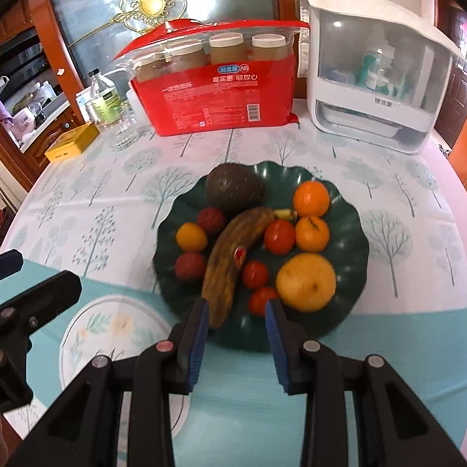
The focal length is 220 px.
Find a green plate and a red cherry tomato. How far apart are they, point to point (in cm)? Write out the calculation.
Green plate: pixel (243, 331), depth ≈ 19.8 cm
Red cherry tomato: pixel (278, 235), depth ≈ 22.3 cm
Difference in the image plane ≈ 9.9 cm
Depth difference = 22.3 - 19.8 = 2.5 cm
Straight-line distance = sqrt(difference in the image plane^2 + depth difference^2) = sqrt(9.9^2 + 2.5^2) = 10.2 cm
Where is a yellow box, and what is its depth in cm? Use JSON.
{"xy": [71, 143], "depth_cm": 41.7}
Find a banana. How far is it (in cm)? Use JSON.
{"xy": [246, 227], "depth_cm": 22.3}
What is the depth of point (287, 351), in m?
0.08
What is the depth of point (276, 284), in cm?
19.9
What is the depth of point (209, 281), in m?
0.20
